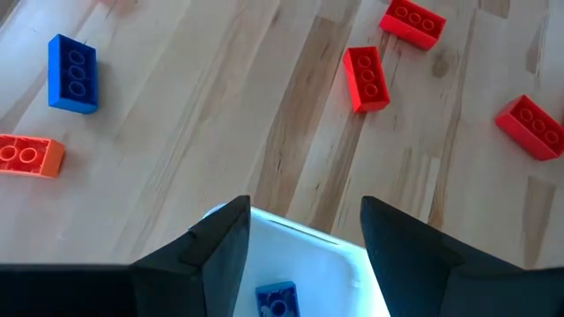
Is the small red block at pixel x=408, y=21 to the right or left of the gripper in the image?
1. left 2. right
2

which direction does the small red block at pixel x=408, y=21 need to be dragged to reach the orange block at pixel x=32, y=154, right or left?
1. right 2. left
2

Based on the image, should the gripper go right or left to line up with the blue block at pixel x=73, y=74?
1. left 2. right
1

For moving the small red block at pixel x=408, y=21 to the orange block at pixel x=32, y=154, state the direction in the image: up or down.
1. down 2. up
1

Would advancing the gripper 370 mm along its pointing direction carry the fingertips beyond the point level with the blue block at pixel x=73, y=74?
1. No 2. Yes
2

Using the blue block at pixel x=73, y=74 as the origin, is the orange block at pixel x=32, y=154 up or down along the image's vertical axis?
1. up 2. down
2

